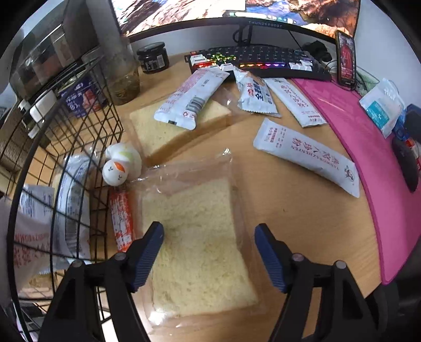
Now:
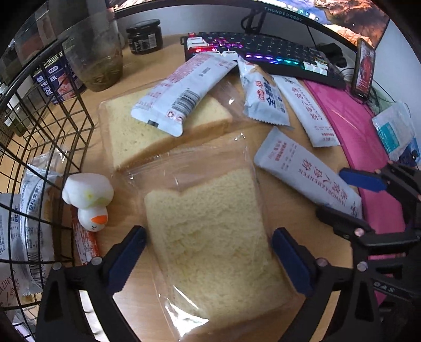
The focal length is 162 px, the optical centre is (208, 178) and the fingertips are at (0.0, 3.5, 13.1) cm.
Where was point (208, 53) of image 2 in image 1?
[206, 68]
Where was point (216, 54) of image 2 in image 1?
[213, 68]
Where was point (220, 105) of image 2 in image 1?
[220, 105]
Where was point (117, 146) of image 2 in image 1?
[146, 142]
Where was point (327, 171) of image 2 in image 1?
[316, 144]
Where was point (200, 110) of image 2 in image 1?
[206, 110]
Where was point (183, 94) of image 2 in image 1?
[192, 99]
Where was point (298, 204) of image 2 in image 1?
[294, 172]
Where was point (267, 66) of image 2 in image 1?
[258, 71]
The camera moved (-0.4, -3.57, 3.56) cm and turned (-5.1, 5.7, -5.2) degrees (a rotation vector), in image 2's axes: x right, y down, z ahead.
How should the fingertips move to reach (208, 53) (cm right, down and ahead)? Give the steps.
Same point in image 1: (206, 68)
Lens distortion: too large to triangulate
Estimated depth ~ 17.4 cm
Right of the camera ~ 0.0 cm
Down from the camera ~ -17.4 cm
Offset = (right, down, depth) - fingertips = (0.0, -17.4, 17.4) - (0.0, 3.5, 13.1) = (0.0, -20.9, 4.3) cm
If I closed now, would that point be between the fingertips? no
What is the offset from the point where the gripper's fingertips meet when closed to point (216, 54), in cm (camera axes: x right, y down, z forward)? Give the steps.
Same point in image 1: (213, 68)
Lens distortion: too large to triangulate
Estimated depth ~ 17.5 cm
Right of the camera ~ 1.1 cm
Down from the camera ~ -17.2 cm
Offset = (right, down, depth) - fingertips = (1.1, -17.2, 17.5) - (0.0, 3.5, 13.1) = (1.1, -20.7, 4.4) cm
If I closed now, would that point be between the fingertips? no
